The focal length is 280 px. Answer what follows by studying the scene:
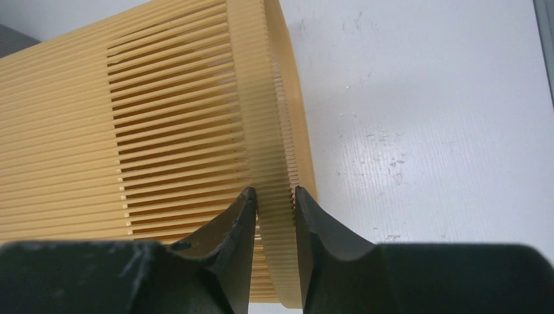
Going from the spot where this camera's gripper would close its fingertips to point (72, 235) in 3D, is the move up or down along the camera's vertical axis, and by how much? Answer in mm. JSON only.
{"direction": "down", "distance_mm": 31}

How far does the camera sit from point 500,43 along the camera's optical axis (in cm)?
34.1

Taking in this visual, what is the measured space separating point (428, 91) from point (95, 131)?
360mm

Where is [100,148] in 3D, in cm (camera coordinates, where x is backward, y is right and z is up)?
(-16.5, -10.4, 0.6)

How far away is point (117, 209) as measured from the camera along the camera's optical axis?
164 millimetres

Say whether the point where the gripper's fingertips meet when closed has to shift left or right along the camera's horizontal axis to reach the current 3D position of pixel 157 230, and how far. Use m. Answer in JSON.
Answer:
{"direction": "left", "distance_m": 0.067}

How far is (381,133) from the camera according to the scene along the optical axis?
363 mm

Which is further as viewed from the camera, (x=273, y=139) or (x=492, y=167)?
(x=492, y=167)

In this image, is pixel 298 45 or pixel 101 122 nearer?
pixel 101 122

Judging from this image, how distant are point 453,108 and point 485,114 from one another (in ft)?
0.122

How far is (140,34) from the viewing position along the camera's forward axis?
0.157 metres

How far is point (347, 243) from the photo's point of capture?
0.076 meters

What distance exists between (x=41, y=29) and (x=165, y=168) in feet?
1.552

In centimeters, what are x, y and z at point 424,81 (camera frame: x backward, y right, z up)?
(-35.4, 18.8, 9.6)

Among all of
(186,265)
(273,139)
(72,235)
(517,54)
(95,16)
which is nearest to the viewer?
(186,265)

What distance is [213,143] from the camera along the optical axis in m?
0.151

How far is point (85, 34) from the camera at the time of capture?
167 mm

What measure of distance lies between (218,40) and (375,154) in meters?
0.276

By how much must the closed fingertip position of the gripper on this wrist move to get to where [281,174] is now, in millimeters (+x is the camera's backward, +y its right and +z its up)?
(9, 3, 9)

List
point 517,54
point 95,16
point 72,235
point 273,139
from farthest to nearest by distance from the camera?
point 95,16 > point 517,54 > point 72,235 > point 273,139

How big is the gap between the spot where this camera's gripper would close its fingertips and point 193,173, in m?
0.044

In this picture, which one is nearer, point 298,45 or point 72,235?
point 72,235

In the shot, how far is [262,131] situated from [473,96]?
331 mm

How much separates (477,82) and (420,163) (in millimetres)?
120

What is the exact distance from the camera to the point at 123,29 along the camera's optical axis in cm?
16.1

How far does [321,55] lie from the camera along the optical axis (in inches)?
14.75

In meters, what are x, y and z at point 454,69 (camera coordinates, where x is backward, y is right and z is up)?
(-0.349, 0.222, 0.110)
